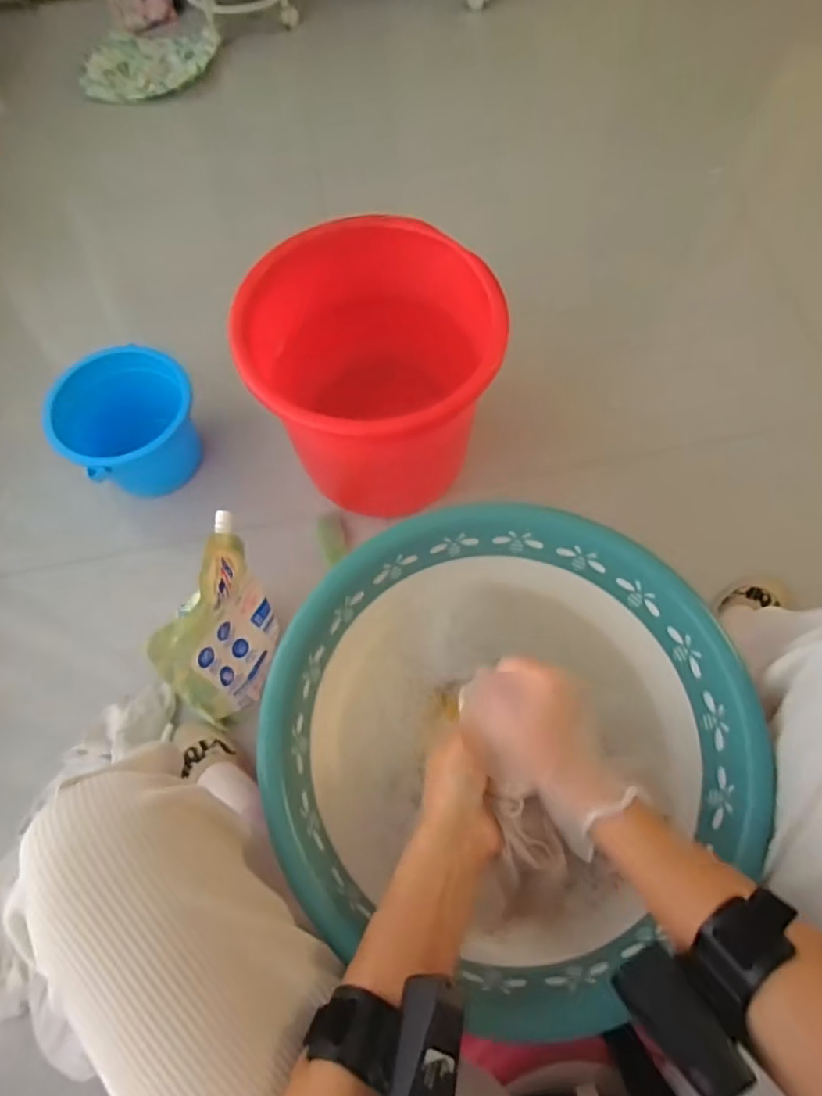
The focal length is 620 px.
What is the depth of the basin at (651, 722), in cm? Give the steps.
Edge pixels: (513, 505), (513, 1040)
Physical span: about 43.8 cm
Span in the image = 1040 - 505 = 535 px
Distance from the camera = focal length * physical span / span in the image = 620 * 43.8 / 535 = 50.8 cm
